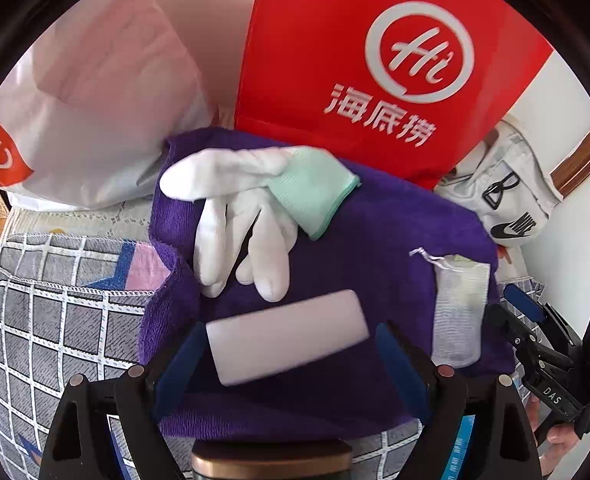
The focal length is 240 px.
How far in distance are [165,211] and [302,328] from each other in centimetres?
10.9

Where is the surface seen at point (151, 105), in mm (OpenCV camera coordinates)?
(-87, -85, 108)

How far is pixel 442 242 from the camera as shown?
0.787ft

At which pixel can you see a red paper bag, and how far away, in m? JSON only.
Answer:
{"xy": [372, 75], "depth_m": 0.131}

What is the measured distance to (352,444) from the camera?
124 mm

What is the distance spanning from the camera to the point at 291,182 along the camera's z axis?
0.166 meters

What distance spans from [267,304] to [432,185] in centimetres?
22.2

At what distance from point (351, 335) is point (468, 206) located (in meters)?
0.263

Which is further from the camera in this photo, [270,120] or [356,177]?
[356,177]

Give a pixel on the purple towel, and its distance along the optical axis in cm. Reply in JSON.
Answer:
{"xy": [391, 237], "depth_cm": 21.5}

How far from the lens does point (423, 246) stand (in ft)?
0.738

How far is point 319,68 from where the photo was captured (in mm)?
130

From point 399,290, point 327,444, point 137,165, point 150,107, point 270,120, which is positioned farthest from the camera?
point 399,290

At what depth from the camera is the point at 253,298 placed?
6.05 inches

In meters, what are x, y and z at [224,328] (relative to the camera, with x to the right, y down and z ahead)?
(-0.032, 0.039, 0.097)

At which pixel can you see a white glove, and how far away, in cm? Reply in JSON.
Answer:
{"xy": [249, 206], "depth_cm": 15.5}

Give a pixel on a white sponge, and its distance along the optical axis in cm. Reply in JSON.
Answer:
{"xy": [287, 335], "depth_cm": 10.2}

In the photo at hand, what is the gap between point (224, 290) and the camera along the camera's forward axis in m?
0.149

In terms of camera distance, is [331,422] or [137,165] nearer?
[331,422]

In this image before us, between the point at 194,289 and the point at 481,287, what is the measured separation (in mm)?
264

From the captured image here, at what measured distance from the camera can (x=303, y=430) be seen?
0.093m
